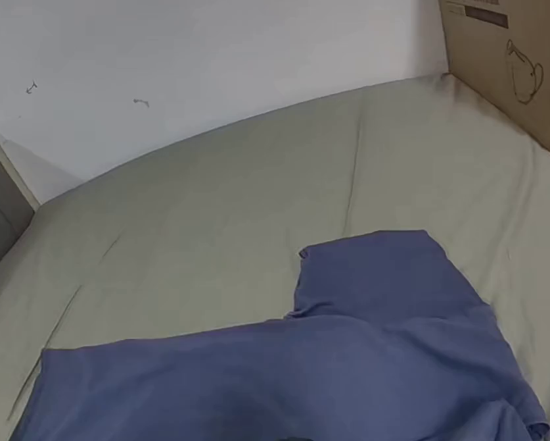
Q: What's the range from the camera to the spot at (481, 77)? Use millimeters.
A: 799 mm
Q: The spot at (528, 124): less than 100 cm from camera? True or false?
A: true
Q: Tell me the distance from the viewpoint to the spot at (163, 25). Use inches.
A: 38.5 in
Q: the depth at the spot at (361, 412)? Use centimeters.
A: 29.4 cm
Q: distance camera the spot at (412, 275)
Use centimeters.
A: 41.2 cm
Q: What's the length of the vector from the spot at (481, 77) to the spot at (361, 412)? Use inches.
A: 33.5 in
